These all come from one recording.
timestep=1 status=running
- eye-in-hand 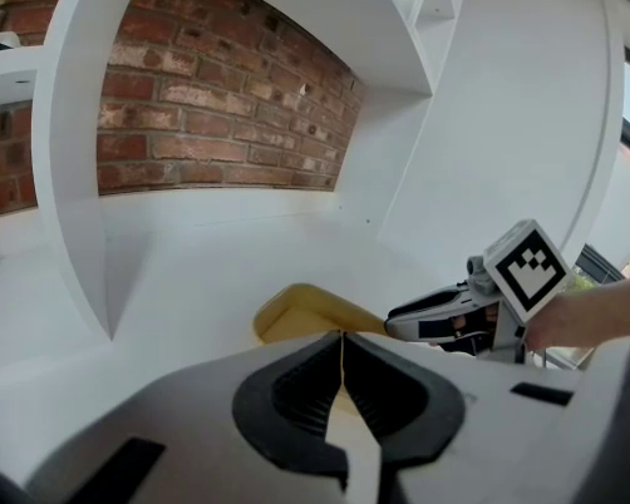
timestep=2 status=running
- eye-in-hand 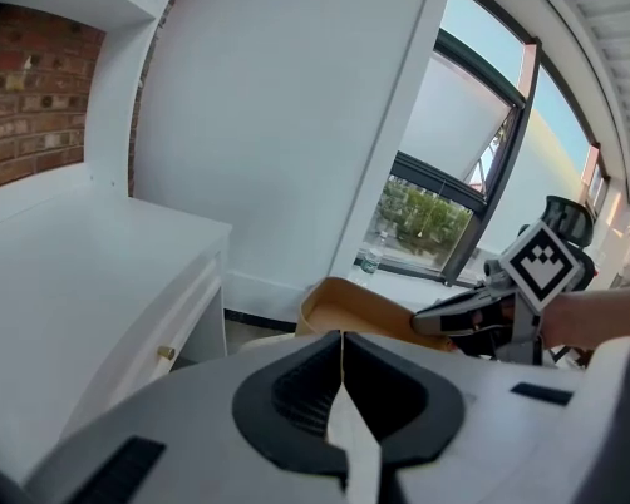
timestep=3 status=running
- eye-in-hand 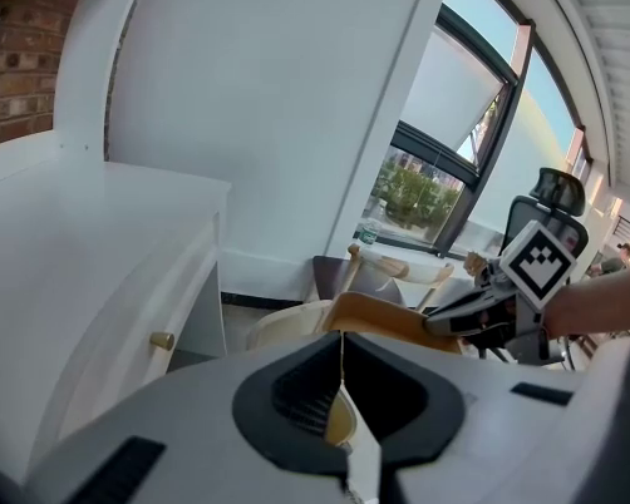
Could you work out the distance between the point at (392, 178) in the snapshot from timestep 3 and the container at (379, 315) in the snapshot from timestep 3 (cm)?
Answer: Approximately 107.2 cm.
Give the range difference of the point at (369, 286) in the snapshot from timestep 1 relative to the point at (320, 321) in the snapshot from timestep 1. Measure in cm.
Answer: Approximately 12.0 cm.
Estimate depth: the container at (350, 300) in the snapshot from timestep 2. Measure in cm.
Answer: Approximately 24.2 cm.
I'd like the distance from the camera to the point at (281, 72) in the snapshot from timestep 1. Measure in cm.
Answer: Approximately 38.6 cm.
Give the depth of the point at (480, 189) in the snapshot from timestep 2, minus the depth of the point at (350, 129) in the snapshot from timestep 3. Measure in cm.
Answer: 41.5 cm.
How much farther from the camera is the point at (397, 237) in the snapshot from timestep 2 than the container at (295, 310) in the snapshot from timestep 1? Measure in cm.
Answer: 97.0 cm.
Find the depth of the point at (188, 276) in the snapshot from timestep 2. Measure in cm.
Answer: Approximately 32.5 cm.
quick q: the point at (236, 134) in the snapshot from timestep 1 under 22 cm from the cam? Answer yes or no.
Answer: No.
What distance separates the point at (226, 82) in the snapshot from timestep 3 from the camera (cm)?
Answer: Approximately 48.2 cm.
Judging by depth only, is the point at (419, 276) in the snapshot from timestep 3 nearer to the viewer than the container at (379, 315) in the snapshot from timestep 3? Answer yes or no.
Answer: No.
